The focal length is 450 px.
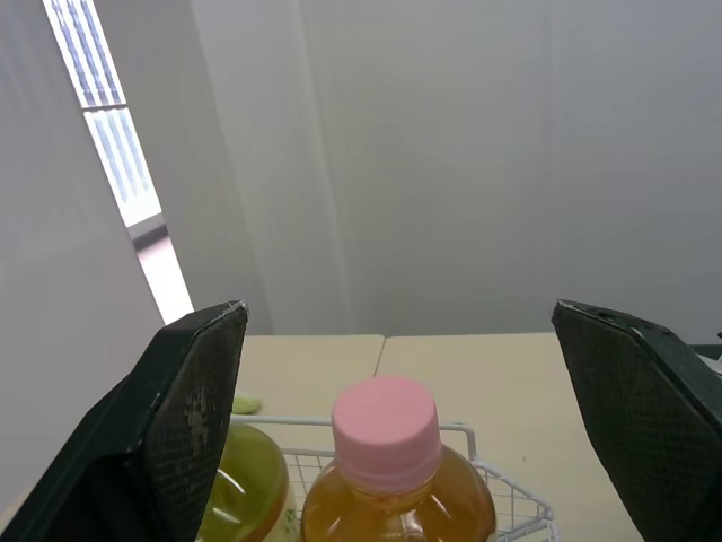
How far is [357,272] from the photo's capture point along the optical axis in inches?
33.67

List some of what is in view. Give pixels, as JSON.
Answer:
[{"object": "pink cap", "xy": [385, 424]}]

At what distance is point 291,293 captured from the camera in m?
0.893

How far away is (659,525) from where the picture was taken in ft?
0.224

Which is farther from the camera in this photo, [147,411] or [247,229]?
[247,229]

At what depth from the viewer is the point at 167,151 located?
2.674 ft

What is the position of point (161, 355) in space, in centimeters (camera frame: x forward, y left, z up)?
(6.9, 3.1, -1.3)

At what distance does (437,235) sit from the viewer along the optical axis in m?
0.808

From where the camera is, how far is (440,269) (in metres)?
0.829

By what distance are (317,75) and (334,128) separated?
0.092 meters

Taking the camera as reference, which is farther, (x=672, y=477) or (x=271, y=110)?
(x=271, y=110)

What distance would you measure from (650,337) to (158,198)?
0.921 m

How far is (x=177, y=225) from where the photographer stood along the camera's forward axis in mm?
876

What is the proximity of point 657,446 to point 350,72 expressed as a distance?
0.778 meters

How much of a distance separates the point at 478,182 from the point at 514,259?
15.4cm

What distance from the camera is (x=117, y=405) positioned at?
0.198 ft

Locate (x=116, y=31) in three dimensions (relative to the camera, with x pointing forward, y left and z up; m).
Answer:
(0.748, 0.422, 0.409)

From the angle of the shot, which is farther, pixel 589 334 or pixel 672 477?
pixel 589 334
